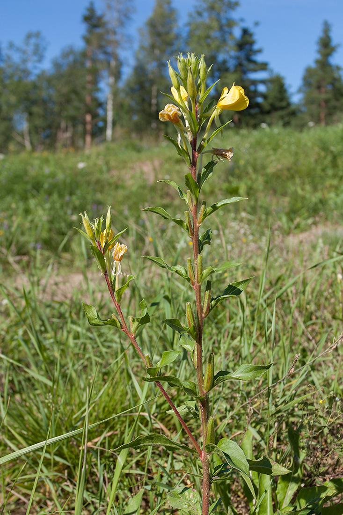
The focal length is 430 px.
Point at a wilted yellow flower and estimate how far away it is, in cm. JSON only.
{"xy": [118, 257], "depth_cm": 33.5}
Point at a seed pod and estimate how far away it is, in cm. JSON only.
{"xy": [209, 374], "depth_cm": 31.6}
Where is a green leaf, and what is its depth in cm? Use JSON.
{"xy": [155, 442], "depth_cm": 31.6}
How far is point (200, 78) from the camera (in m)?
0.318
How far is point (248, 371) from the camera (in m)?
0.317
